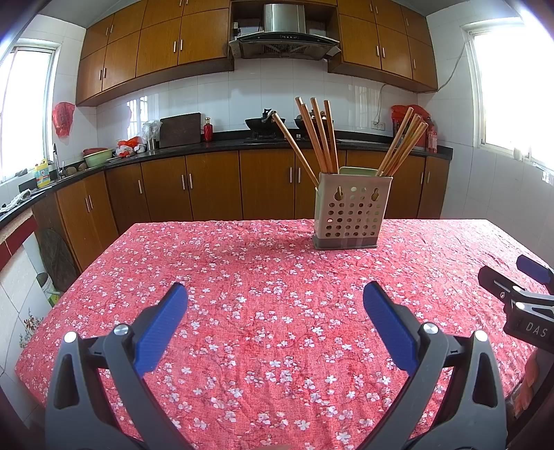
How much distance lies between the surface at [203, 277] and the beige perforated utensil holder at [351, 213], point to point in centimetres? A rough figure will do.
27 centimeters
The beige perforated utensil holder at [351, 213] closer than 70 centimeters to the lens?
Yes
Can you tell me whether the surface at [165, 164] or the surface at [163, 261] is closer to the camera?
The surface at [163, 261]
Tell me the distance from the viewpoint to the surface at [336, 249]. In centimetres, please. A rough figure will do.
39 centimeters
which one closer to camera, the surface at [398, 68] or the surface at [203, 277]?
The surface at [203, 277]
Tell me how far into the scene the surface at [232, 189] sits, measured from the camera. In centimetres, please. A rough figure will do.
147 centimeters
